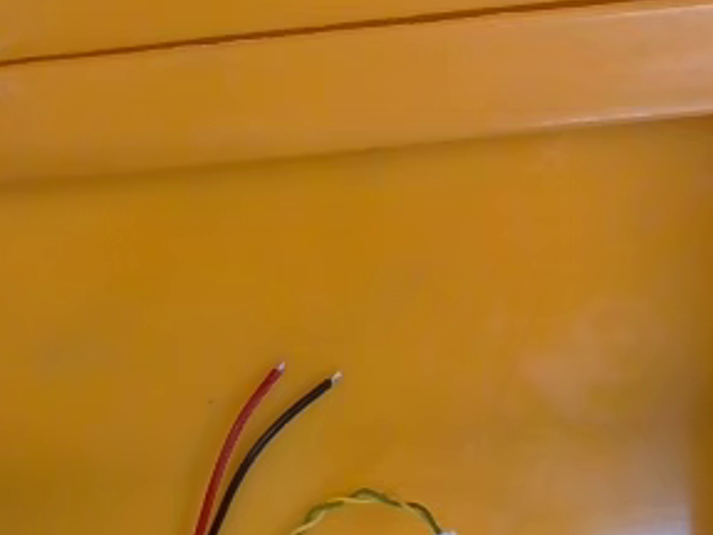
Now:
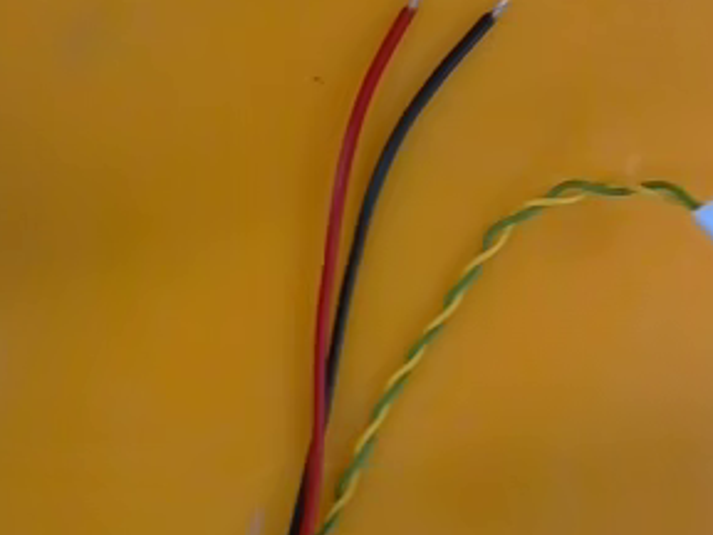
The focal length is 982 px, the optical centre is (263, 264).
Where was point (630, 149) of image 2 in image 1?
[409, 471]
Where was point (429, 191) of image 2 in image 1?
[275, 481]
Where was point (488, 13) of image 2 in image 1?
[328, 380]
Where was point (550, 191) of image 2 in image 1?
[352, 493]
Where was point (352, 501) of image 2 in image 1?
out of view
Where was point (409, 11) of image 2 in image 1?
[277, 371]
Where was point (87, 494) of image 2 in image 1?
out of view
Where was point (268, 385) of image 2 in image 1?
out of view
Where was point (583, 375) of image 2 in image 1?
out of view
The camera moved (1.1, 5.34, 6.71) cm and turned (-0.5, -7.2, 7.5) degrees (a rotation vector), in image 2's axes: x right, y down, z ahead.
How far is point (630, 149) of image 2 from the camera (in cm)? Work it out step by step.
In image 1: (409, 471)
Lens distortion: small
Corrected for the turn = (409, 471) rotated by (0.5, 7.2, -7.5) degrees = (564, 438)
Shift in y = 438 - 149 = 289 px
Pixels from centre = 438 - 264 = 174 px
Depth = (focal length · move down - pixels from centre · move ahead) / shift = (982 · 5.34 - 174 · 6.71) / 289 = (5243.88 - 1167.54) / 289 = 4076.34 / 289 = 14.1 cm
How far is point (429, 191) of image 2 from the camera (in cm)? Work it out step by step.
In image 1: (275, 481)
Lens distortion: small
Corrected for the turn = (275, 481) rotated by (0.5, 7.2, -7.5) degrees = (427, 463)
Shift in y = 463 - 191 = 272 px
Pixels from centre = 463 - 264 = 199 px
Depth = (focal length · move down - pixels from centre · move ahead) / shift = (982 · 5.34 - 199 · 6.71) / 272 = (5243.88 - 1335.29) / 272 = 3908.59 / 272 = 14.4 cm
